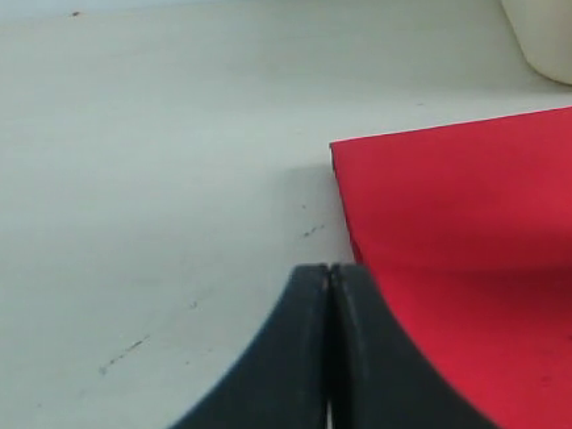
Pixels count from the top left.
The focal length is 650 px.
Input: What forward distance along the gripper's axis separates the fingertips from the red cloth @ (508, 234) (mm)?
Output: Approx. 207 millimetres.
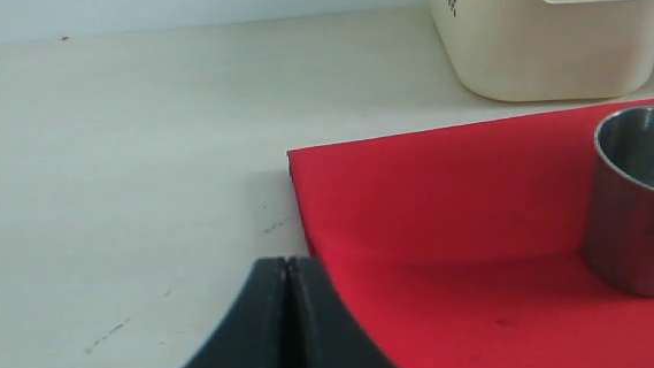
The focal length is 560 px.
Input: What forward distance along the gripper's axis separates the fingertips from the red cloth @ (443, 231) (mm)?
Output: Approx. 206 millimetres.
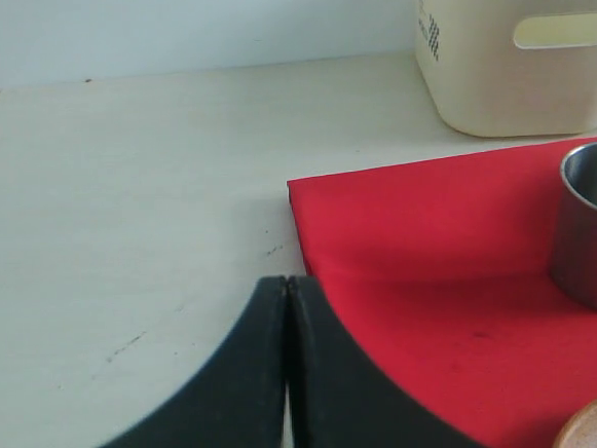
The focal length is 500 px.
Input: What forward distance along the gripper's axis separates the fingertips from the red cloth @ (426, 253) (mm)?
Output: Approx. 208 millimetres.
